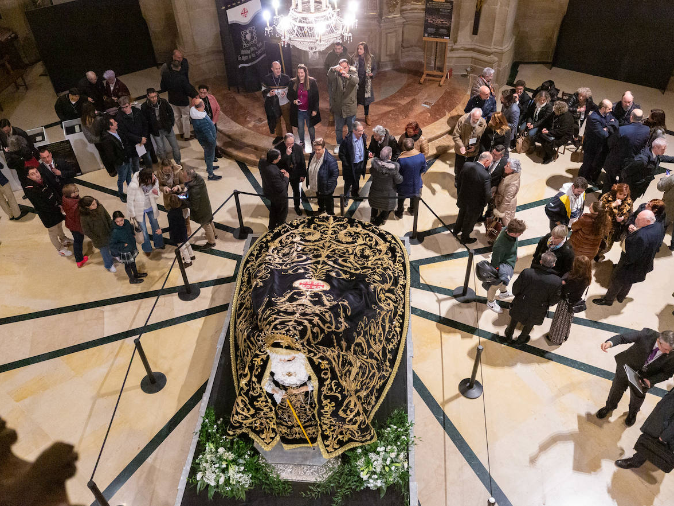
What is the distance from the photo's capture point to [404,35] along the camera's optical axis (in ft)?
37.3

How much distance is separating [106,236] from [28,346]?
153 cm

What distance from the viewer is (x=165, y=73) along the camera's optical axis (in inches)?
355

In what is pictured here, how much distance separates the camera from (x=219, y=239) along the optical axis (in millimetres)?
7589

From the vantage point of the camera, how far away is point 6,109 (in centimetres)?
1097

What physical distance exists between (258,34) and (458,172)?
5.13 metres

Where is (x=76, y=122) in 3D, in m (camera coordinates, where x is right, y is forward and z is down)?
(-4.12, 8.57, -2.06)

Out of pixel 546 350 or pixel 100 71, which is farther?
pixel 100 71

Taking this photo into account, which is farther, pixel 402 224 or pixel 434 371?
pixel 402 224

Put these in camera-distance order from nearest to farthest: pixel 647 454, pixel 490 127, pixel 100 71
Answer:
pixel 647 454, pixel 490 127, pixel 100 71

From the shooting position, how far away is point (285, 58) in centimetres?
1061

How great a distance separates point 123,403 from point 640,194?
690cm

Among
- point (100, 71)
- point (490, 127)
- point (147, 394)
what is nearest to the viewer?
point (147, 394)

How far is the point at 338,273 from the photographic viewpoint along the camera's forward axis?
533cm

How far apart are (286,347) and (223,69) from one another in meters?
9.17

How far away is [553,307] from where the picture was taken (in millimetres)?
6502

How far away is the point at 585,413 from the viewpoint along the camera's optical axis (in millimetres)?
5348

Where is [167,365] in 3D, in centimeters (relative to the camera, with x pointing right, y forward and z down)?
(-185, 593, 122)

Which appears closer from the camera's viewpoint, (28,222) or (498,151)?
(498,151)

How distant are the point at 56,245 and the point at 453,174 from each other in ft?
19.5

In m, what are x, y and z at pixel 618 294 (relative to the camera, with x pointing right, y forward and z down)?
(3.26, 6.36, 0.48)

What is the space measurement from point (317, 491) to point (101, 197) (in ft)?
19.8

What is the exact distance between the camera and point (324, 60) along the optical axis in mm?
11489
